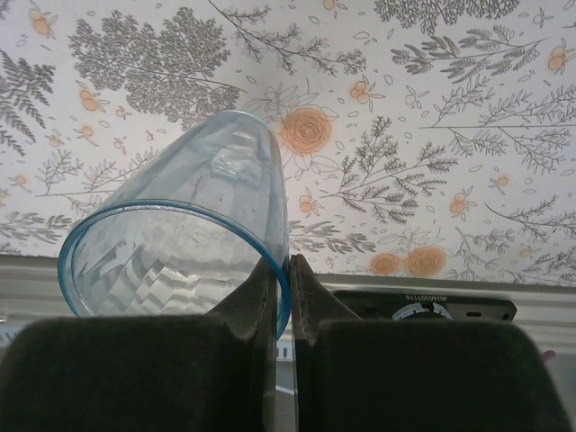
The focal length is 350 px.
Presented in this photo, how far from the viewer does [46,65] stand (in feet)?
0.896

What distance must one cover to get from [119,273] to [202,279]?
3.7 centimetres

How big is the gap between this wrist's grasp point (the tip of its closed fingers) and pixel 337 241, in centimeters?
20.5

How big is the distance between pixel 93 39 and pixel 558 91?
358mm

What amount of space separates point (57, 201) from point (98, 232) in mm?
251

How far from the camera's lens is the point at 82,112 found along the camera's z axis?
0.291 meters

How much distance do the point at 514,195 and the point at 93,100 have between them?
0.372 m

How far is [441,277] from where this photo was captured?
0.366m

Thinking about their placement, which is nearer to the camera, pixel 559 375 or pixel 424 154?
pixel 424 154

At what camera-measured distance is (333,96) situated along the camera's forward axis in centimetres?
27.9

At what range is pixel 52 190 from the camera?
329 mm

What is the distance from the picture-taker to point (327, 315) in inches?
3.23

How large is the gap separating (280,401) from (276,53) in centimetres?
41.9

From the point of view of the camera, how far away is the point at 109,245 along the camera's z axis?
5.63 inches

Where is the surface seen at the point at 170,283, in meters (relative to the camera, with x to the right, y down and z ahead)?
(-0.055, 0.032, 0.163)

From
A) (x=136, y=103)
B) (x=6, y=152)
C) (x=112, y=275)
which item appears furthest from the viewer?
(x=6, y=152)

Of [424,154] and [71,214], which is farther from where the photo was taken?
[71,214]

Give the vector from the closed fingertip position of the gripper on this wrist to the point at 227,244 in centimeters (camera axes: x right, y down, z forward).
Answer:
(-2.9, -0.5, 2.5)

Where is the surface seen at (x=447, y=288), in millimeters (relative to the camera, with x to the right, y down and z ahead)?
(168, 79, 375)

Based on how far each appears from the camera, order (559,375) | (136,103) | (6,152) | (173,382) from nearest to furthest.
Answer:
(173,382)
(136,103)
(6,152)
(559,375)

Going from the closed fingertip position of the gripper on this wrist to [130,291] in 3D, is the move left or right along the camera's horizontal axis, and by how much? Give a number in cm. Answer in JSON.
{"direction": "left", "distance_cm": 6.6}

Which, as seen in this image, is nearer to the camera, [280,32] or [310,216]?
[280,32]

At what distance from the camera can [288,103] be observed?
28.3cm

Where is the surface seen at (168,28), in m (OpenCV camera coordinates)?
(-0.089, -0.137, 0.258)

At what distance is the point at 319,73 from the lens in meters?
0.271

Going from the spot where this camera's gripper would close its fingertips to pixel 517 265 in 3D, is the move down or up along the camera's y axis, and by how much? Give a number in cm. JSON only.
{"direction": "down", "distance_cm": 3.2}

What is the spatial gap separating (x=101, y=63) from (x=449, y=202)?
0.315 m
